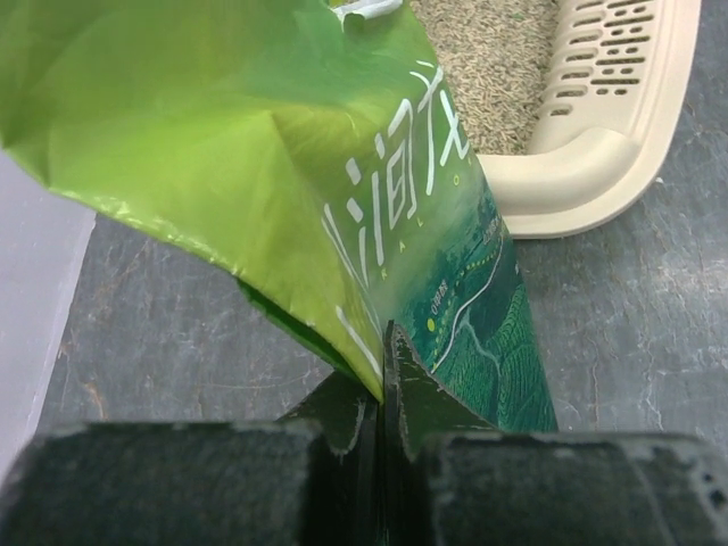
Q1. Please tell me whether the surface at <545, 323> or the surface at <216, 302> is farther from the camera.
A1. the surface at <216, 302>

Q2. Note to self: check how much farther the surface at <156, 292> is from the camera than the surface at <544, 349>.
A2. 0.180 meters

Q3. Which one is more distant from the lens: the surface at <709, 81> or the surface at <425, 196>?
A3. the surface at <709, 81>

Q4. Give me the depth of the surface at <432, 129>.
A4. 0.151 meters

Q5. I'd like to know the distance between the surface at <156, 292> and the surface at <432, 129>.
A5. 0.432 meters

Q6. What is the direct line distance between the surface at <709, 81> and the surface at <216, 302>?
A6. 0.436 meters

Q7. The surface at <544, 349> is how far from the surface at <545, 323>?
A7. 0.018 meters

